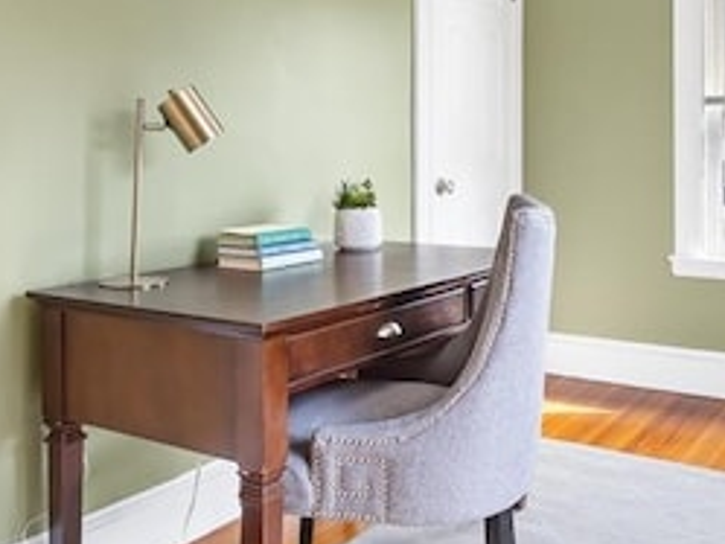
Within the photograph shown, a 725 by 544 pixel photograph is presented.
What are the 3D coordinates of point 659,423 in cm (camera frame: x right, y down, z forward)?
(115, 57, 349)

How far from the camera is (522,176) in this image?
4.14 m

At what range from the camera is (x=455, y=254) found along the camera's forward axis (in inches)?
105

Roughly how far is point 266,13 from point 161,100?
0.51 meters

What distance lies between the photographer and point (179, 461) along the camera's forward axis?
2567mm

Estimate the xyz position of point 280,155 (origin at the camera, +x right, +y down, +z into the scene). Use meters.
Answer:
(-0.25, -0.37, 2.83)

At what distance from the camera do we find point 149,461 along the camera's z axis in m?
2.50

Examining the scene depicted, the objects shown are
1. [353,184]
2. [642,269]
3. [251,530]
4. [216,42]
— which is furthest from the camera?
[642,269]

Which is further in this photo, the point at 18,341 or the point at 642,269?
the point at 642,269

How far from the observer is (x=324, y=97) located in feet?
9.78

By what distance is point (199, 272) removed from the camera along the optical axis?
95.7 inches

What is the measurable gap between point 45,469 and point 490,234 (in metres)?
2.21

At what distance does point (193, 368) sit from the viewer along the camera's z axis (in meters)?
1.85

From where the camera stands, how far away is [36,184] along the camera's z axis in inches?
84.5

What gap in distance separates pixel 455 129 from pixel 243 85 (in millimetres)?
1238

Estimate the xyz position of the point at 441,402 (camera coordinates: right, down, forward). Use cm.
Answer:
(16, 25, 183)

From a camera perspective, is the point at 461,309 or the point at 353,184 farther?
the point at 353,184

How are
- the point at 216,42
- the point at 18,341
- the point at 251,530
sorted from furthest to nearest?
the point at 216,42
the point at 18,341
the point at 251,530

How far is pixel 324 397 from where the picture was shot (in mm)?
2130

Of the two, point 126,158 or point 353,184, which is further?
point 353,184

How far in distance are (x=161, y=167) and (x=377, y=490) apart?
106cm

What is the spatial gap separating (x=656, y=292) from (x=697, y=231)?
32cm

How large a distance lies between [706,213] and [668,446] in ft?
3.47
